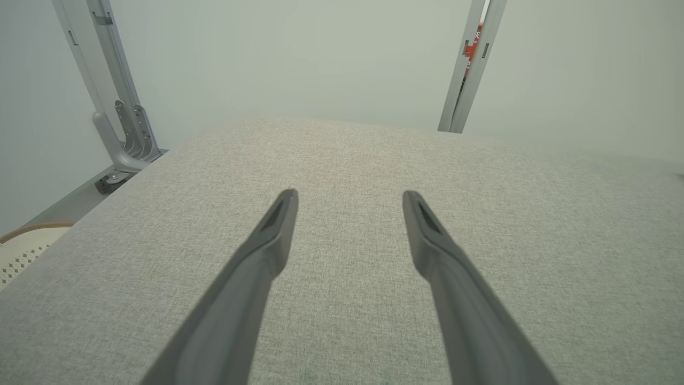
<question>Tell me the distance between the camera and the surface at [519, 93]. [m] Leave out the unit.</question>
<answer>0.708</answer>
<question>What distance separates the surface at [512, 164] from the camera in m? Leave out the unit.</question>
<answer>0.373</answer>
<question>Tell me the distance from the viewpoint to the surface at [346, 356]. [m] Leave out the unit.</question>
<answer>0.170</answer>
